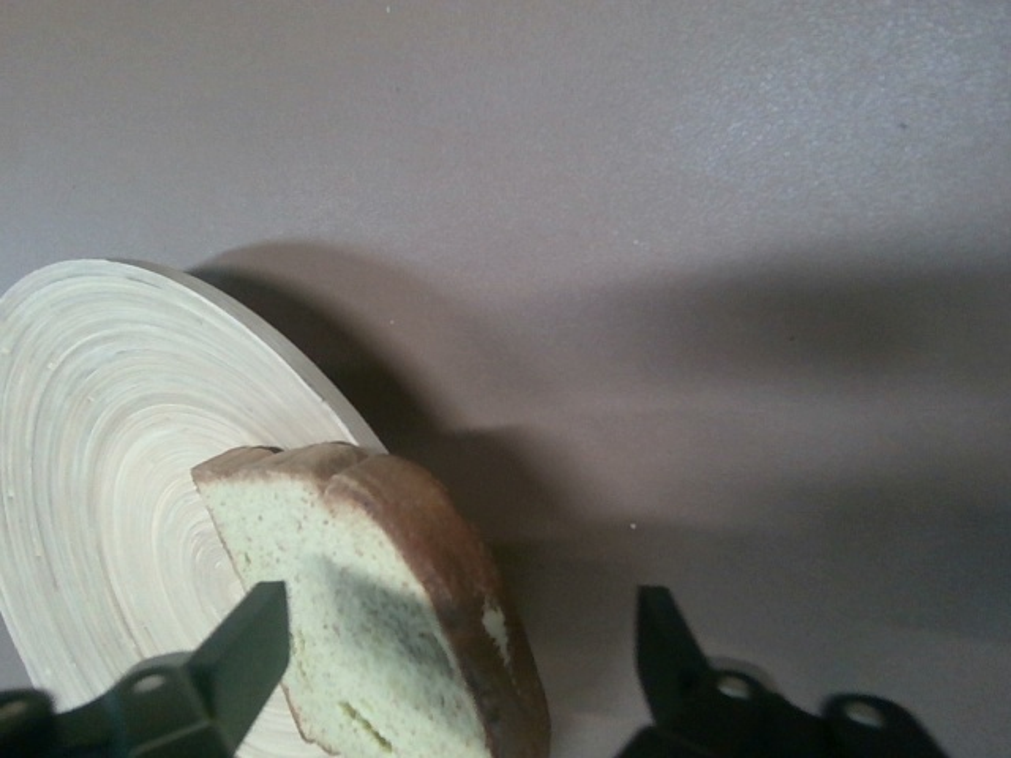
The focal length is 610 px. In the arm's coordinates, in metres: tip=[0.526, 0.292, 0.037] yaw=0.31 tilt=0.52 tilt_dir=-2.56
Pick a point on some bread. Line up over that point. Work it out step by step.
Bread: at (373, 618)
Where the gripper would land: (469, 603)
Error right in the image ≈ -0.015 m
Error up in the image ≈ 0.004 m
Image right, in the arm's axes = (cos(yaw), sin(yaw)) = (cos(0.31), sin(0.31)) = (0.952, 0.305)
Image up, in the arm's axes = (-sin(yaw), cos(yaw)) = (-0.305, 0.952)
Move = error right × image right + error up × image up = -0.015 × (0.952, 0.305) + 0.004 × (-0.305, 0.952) = (-0.015, -0.001) m
Target = tip + move = (0.526, 0.292) + (-0.015, -0.001) = (0.511, 0.291) m
Length of the move = √((-0.015)² + (-0.001)²) = 0.015 m
Lined up already (within 0.02 m)? 0.015 < 0.02, so yes
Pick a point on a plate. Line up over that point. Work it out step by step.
Plate: at (111, 444)
Where the gripper would land: (469, 603)
Error right in the image ≈ -0.207 m
Error up in the image ≈ 0.002 m
Image right, in the arm's axes = (cos(yaw), sin(yaw)) = (cos(0.31), sin(0.31)) = (0.952, 0.305)
Image up, in the arm's axes = (-sin(yaw), cos(yaw)) = (-0.305, 0.952)
Move = error right × image right + error up × image up = -0.207 × (0.952, 0.305) + 0.002 × (-0.305, 0.952) = (-0.198, -0.061) m
Target = tip + move = (0.526, 0.292) + (-0.198, -0.061) = (0.328, 0.231) m
Length of the move = √((-0.198)² + (-0.061)²) = 0.207 m
Lined up already (within 0.02 m)? 0.207 ≥ 0.02, so no
